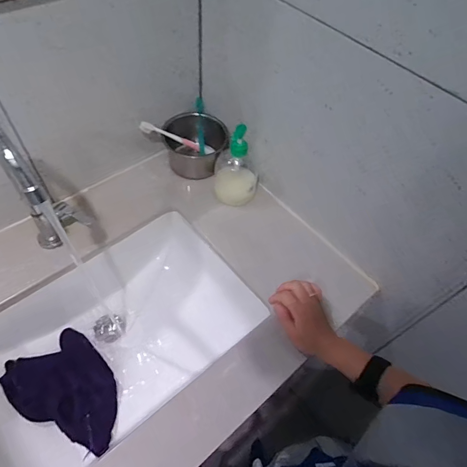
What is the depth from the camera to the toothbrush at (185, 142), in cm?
75.7
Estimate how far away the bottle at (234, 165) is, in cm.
69.4
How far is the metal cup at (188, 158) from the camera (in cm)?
78.1
